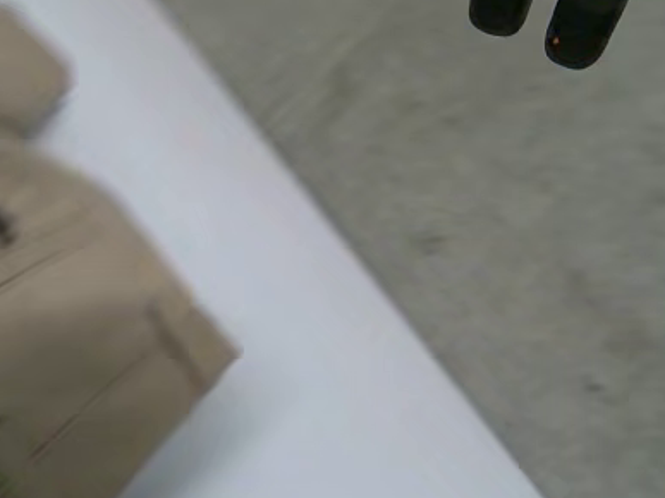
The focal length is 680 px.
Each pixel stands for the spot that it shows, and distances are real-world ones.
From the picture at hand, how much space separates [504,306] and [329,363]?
0.630ft

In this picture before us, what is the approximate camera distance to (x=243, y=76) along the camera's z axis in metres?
0.745

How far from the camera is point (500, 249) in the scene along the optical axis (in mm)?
664

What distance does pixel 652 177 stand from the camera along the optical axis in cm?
60.2

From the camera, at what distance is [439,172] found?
26.62 inches

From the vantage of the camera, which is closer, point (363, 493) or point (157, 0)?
point (363, 493)

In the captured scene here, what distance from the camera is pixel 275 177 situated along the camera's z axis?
714 mm

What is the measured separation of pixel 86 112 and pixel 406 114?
30.7 centimetres

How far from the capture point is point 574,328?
25.51 inches

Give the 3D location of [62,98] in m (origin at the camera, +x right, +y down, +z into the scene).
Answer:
(-0.229, -0.127, 0.556)

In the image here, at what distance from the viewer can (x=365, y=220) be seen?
715mm

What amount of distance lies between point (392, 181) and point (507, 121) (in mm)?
127

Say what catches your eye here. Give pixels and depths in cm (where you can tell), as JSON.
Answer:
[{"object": "shorts", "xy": [9, 378]}, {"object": "floor", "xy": [574, 189], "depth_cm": 62.8}]

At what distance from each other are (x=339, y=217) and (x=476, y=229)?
14.5 cm

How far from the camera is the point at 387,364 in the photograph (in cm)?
64.7

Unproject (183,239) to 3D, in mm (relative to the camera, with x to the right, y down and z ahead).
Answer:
(-125, -8, 559)
